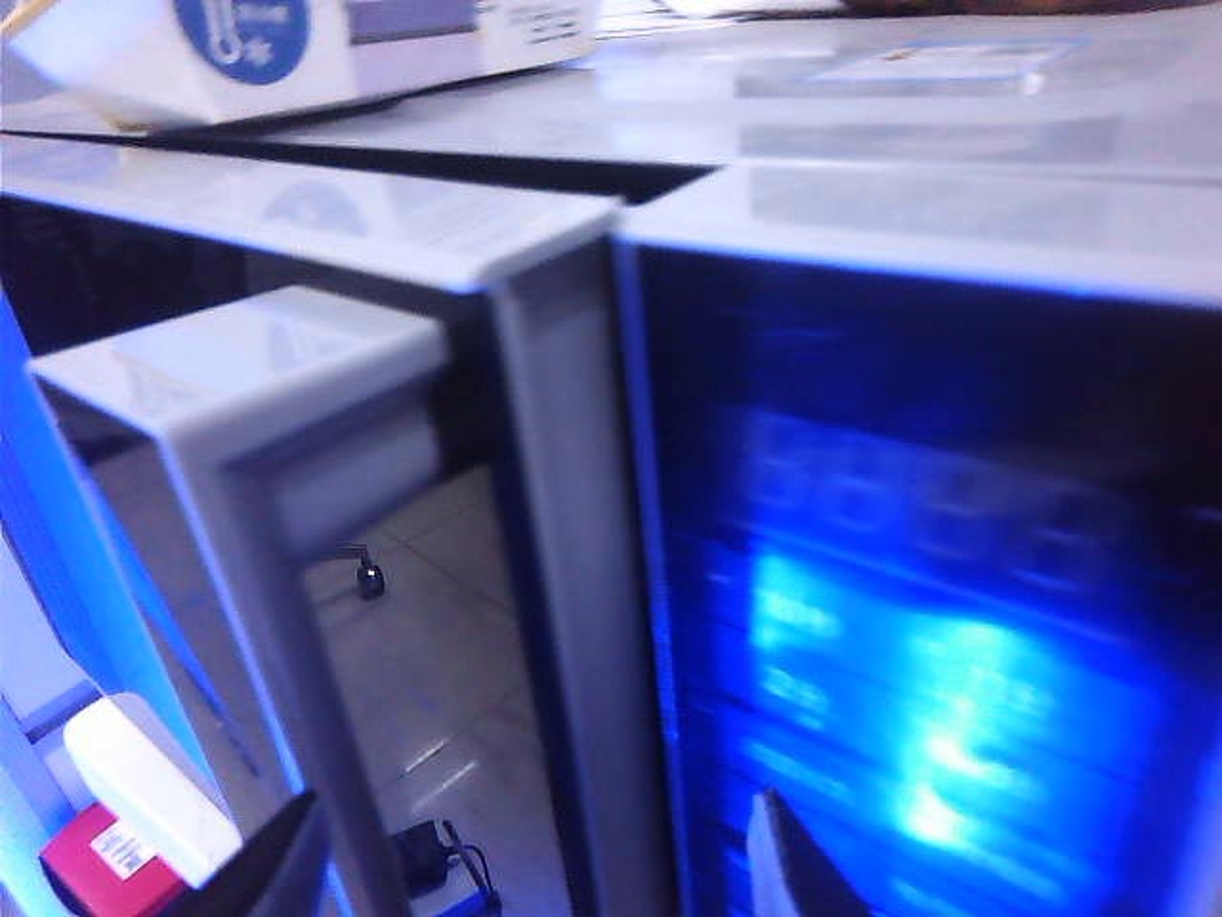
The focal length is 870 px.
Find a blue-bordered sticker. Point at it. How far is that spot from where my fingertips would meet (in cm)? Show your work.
Where the fingertips would meet: pixel (540, 793), depth ≈ 9.6 cm
Blue-bordered sticker: pixel (252, 39), depth ≈ 19.1 cm
Ahead = object depth − fingertip depth = 19.1 − 9.6 = 9.5 cm
Right of the fingertips ≈ -7.2 cm
Down from the fingertips ≈ -12.8 cm
Total distance = √(ahead² + right² + down²) = √(9.5² + (-7.2)² + (-12.8)²) = 17.5 cm
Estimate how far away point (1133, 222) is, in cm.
9.0
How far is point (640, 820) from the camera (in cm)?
16.2
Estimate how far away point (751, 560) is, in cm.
12.2
